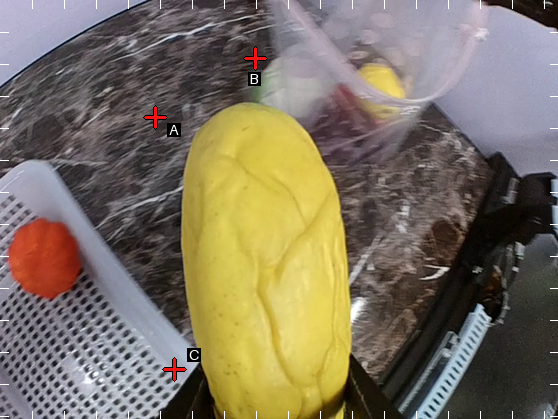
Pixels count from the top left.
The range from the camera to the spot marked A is 366 millimeters.
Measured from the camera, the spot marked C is 269 millimeters away.
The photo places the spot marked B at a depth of 438 millimeters.
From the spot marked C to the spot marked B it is 449 millimeters.
